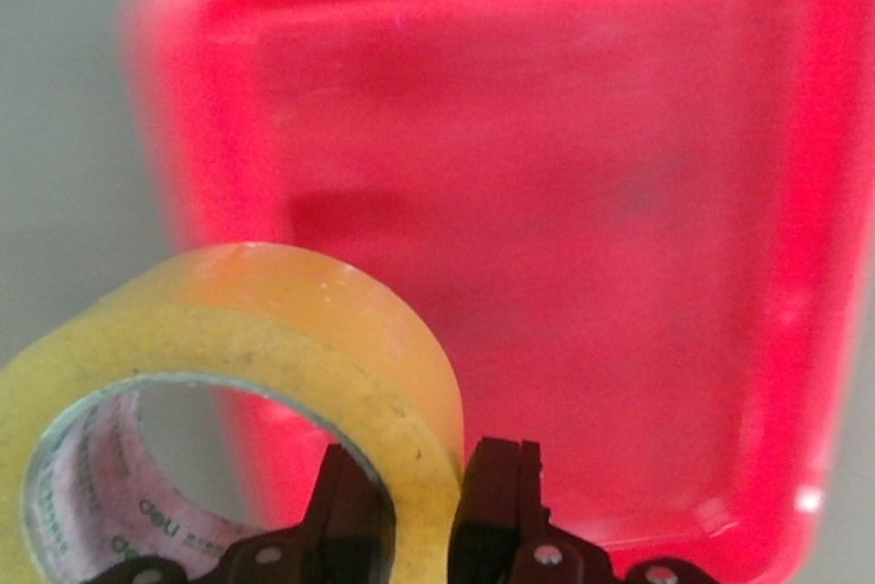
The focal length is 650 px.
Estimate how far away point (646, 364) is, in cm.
30.3
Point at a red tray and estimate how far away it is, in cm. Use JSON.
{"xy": [593, 127], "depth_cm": 25.5}
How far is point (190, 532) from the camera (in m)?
0.18
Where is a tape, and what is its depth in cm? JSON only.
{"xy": [61, 488], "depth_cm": 13.9}
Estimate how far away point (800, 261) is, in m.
0.28
